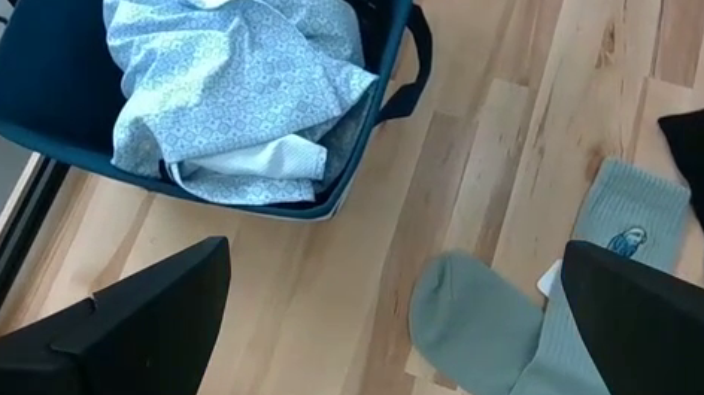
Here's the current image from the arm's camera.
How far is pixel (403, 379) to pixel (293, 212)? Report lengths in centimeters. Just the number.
18.7
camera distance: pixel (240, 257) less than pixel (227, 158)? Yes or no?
no
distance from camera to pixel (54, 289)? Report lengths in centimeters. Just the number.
44.4
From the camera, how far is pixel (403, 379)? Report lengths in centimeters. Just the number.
40.4
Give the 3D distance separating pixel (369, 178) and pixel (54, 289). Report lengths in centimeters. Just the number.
30.7
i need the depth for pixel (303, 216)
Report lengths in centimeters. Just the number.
31.1
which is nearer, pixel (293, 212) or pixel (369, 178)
pixel (293, 212)
